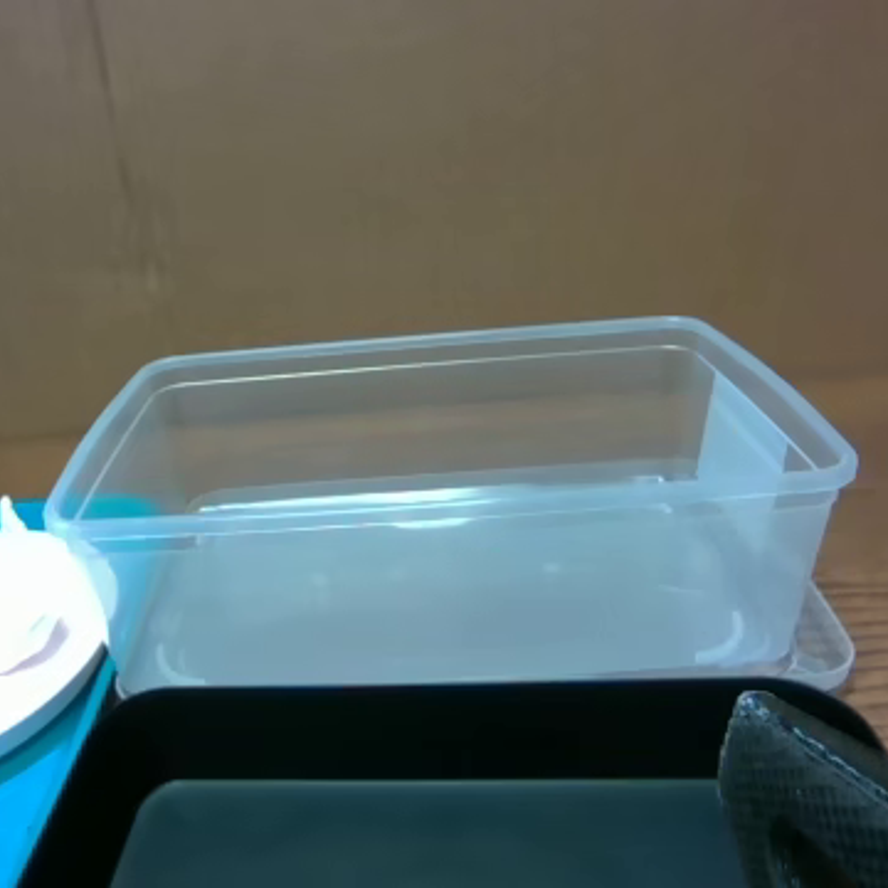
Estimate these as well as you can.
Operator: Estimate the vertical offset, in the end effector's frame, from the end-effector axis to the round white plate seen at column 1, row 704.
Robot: 19.0 centimeters down
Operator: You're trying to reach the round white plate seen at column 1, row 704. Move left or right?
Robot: left
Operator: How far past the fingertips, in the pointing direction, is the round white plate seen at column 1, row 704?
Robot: 20.8 centimeters
